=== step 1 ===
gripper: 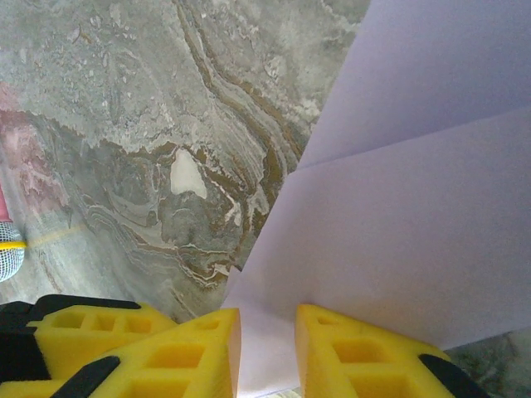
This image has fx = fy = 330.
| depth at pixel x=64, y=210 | 211 mm |
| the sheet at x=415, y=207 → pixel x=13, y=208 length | 347 mm |
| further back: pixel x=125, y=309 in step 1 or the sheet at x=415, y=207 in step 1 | pixel x=125, y=309 in step 1 |
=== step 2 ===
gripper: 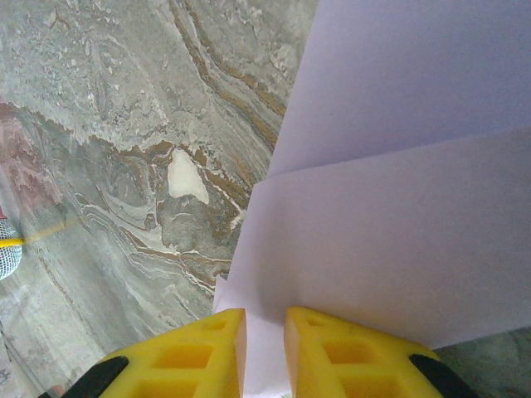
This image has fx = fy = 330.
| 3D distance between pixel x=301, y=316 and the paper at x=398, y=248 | 30 mm |
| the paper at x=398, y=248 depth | 68 mm |
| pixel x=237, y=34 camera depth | 81 mm |
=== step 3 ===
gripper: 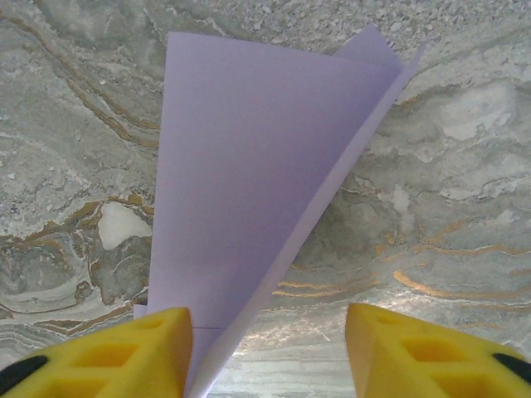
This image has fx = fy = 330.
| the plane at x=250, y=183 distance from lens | 117 mm |
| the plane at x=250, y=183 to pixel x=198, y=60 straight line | 46 mm |
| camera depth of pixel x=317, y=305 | 123 mm |
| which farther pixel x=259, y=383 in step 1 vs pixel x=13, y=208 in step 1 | pixel x=13, y=208 in step 1 |
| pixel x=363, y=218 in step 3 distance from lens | 116 mm |
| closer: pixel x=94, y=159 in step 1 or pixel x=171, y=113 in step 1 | pixel x=171, y=113 in step 1 |
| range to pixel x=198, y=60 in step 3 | 112 mm |
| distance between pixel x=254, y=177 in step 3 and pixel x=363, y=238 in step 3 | 45 mm |
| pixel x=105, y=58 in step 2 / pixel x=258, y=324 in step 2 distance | 112 mm |
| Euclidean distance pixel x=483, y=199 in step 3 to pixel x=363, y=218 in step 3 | 41 mm |
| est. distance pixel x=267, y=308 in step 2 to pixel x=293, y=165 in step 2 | 45 mm |
